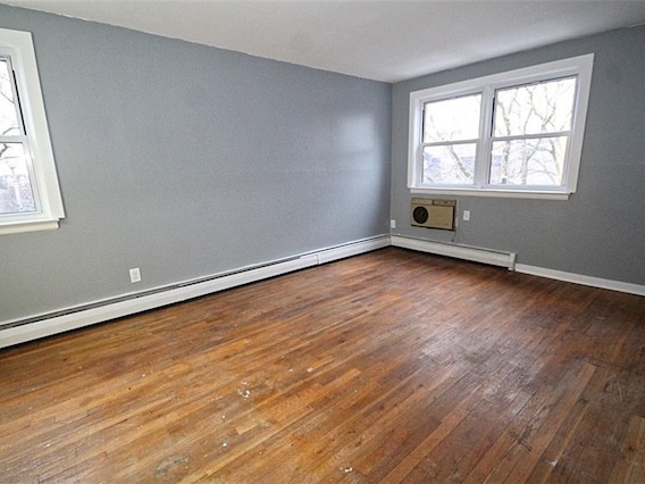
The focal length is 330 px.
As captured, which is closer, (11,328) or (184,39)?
(11,328)

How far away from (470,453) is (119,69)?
3.36m

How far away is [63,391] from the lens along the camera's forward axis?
1.87 m

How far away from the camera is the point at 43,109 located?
2.26 meters

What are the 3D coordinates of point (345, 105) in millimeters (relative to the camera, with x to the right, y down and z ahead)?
(287, -1729, 4190)

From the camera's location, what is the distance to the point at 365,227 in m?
4.77

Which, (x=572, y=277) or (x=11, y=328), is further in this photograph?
(x=572, y=277)

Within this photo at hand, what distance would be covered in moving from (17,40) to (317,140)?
2.69m

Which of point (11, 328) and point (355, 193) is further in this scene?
point (355, 193)

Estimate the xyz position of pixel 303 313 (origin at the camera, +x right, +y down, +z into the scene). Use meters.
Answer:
(-0.17, 0.61, 2.86)

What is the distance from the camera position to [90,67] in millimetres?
2411

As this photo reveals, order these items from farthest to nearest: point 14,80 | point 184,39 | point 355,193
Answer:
point 355,193 > point 184,39 > point 14,80

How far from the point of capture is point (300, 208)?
3.93 meters

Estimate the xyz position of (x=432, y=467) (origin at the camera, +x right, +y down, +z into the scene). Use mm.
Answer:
(453, 937, 1394)

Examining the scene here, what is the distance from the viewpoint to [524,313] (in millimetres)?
2810

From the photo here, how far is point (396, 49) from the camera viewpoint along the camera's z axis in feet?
10.6

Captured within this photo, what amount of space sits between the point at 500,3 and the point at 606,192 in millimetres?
2035

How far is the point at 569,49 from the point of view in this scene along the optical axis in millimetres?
3204

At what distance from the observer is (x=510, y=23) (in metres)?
2.72

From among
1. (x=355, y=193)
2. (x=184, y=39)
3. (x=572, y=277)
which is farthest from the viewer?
(x=355, y=193)

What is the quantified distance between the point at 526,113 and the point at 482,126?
1.47 ft

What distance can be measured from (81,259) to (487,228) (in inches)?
165

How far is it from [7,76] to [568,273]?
5095 millimetres
